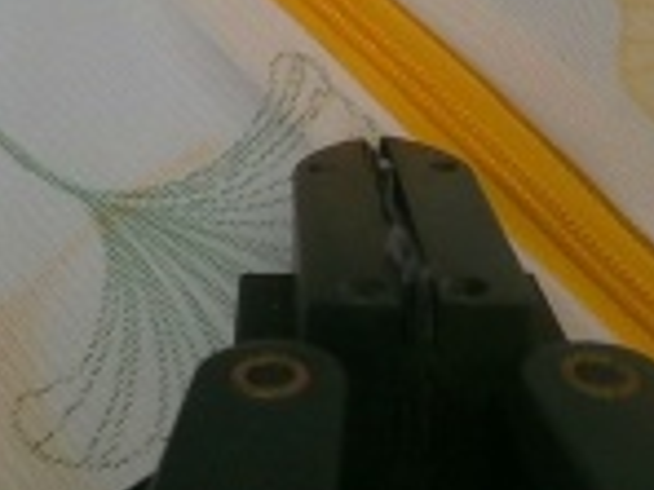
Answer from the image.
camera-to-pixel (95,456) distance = 10.5 cm.
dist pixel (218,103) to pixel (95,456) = 4.3 cm.
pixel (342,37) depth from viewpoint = 11.8 cm.
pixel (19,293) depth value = 11.1 cm.
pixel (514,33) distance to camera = 11.6 cm.
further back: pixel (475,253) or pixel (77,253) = Pixel (77,253).
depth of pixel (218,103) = 11.6 cm.
